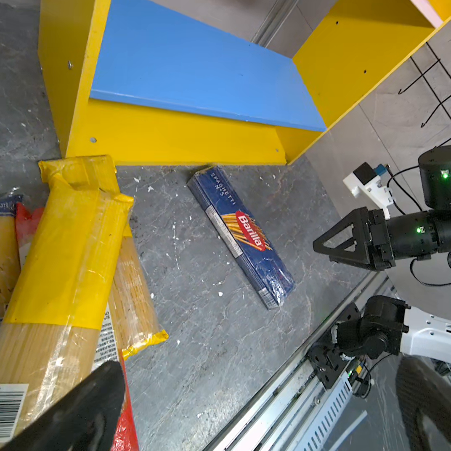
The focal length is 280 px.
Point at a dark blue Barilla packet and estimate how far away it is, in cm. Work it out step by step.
Location: (255, 253)
Opposite edges: (200, 170), (284, 299)
Span in the image = √((284 − 200)² + (299 − 170)²) = 154 px
Physical span ≈ 26.3 cm
Depth = focal length × physical span / span in the image = 280 × 26.3 / 154 = 47.8 cm
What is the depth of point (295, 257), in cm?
62.2
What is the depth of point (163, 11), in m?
0.461
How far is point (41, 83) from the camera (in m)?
0.436
